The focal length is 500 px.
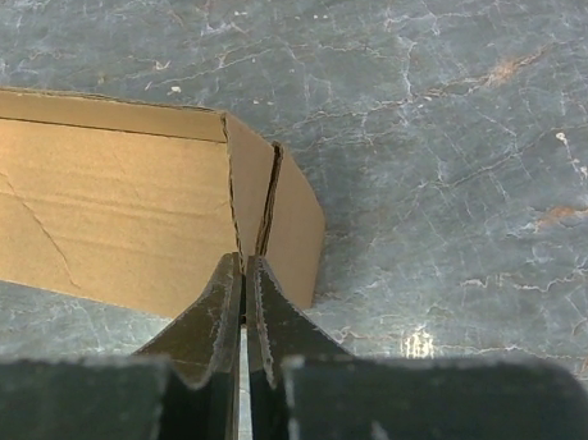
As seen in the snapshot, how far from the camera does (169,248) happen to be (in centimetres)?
16.2

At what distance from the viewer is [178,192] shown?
0.17 meters

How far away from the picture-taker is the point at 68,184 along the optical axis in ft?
0.56

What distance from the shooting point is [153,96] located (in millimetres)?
373

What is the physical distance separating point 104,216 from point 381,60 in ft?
0.82

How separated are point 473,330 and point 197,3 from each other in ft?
1.01

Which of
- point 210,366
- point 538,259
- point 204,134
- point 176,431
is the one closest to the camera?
point 176,431

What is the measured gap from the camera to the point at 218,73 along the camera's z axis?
36.8cm

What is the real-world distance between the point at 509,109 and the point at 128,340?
30.2 centimetres

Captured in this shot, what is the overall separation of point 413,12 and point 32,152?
282 millimetres

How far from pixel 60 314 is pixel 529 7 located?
1.292 ft

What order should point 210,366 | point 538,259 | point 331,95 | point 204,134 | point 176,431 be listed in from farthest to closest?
1. point 331,95
2. point 538,259
3. point 204,134
4. point 210,366
5. point 176,431

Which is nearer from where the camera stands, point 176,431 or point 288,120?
point 176,431

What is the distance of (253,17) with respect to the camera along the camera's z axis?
371 mm

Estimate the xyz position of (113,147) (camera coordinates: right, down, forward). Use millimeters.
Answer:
(-64, -26, 171)

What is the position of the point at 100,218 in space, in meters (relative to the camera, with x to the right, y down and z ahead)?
(-0.067, -0.001, 0.167)

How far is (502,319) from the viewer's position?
318 mm

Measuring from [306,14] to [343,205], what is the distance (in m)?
0.15

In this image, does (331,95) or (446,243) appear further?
(331,95)

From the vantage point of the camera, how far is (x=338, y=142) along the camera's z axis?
1.142 ft

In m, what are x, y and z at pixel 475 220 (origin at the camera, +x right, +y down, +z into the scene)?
(0.115, 0.000, 0.329)

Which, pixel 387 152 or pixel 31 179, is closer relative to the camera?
pixel 31 179

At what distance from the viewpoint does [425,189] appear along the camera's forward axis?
33.6 centimetres
